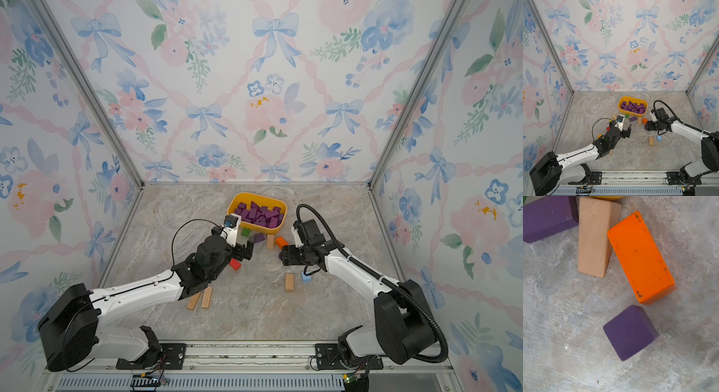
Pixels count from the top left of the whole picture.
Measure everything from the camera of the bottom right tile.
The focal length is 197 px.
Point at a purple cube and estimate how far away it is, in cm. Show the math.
Pixel: (628, 331)
Opposite edges: (619, 314), (641, 349)
Span in pixels = √((641 − 619)² + (349 − 314)²) = 41 px
True span ≈ 3.1 cm
Depth = focal length × true span / span in pixels = 197 × 3.1 / 41 = 14.9 cm
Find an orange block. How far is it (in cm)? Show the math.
Pixel: (640, 257)
Opposite edges: (622, 268), (658, 249)
Span in pixels = √((658 − 622)² + (268 − 249)²) = 41 px
True span ≈ 3.0 cm
Depth = focal length × true span / span in pixels = 197 × 3.0 / 41 = 14.4 cm
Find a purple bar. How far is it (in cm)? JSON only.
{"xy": [545, 215], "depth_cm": 18.2}
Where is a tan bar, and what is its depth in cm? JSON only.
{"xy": [594, 236], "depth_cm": 17.3}
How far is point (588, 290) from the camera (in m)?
0.193
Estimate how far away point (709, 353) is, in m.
0.163
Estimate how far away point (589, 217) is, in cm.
17.1
